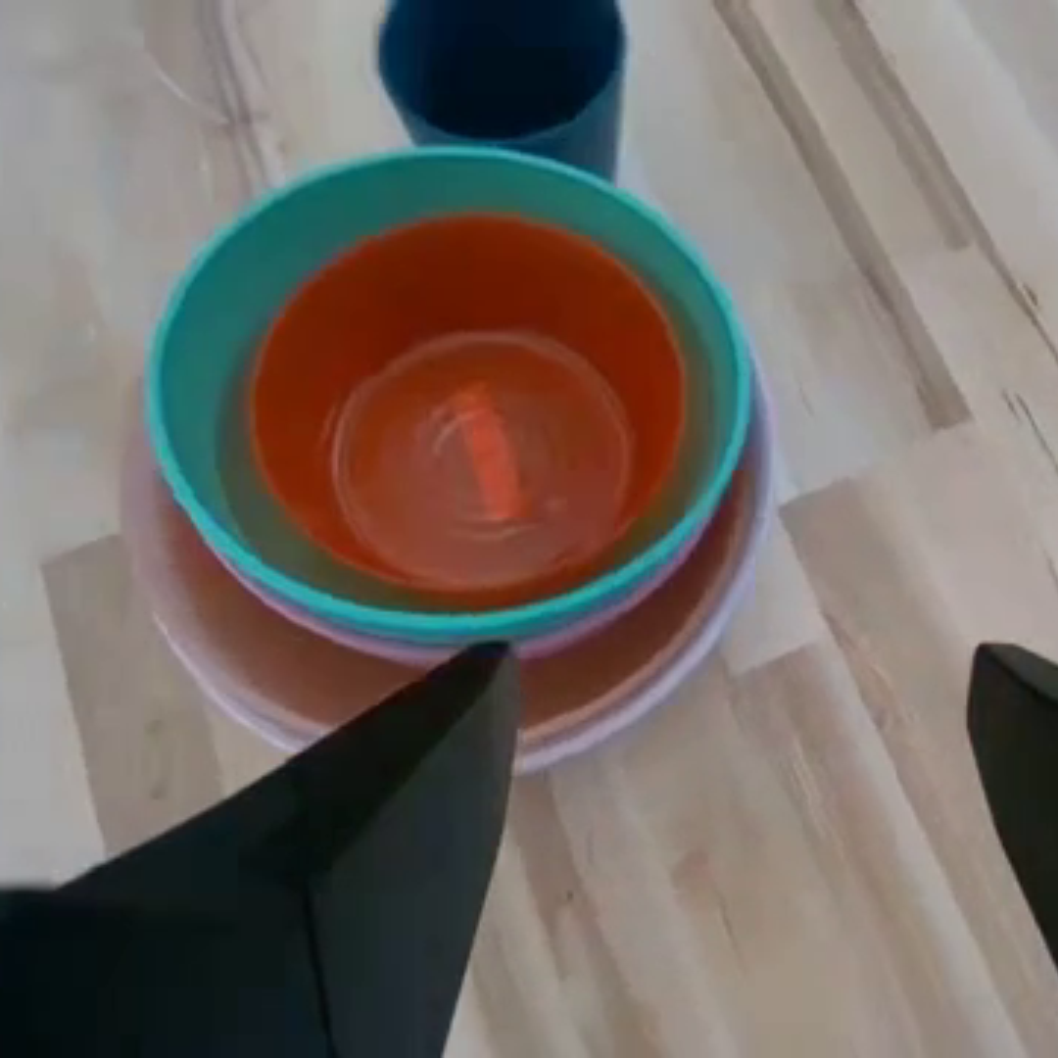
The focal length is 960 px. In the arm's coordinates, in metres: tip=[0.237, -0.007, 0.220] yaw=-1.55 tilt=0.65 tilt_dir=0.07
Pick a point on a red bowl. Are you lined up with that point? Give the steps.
Red bowl: at (468, 398)
Where the gripper would land, going straight down: (711, 780)
Offset right in the image ≈ -0.078 m
Offset up in the image ≈ 0.116 m
Image right, in the arm's axes = (cos(yaw), sin(yaw)) = (cos(-1.55), sin(-1.55)) = (0.021, -1.000)
Image up, in the arm's axes = (-sin(yaw), cos(yaw)) = (1.000, 0.021)
Move = offset right × image right + offset up × image up = -0.078 × (0.021, -1.000) + 0.116 × (1.000, 0.021) = (0.114, 0.080) m
Target = tip + move = (0.237, -0.007) + (0.114, 0.080) = (0.351, 0.073) m
Length of the move = √(0.114² + 0.080²) = 0.139 m
Lined up (within 0.02 m)? 0.139 ≥ 0.02, so no
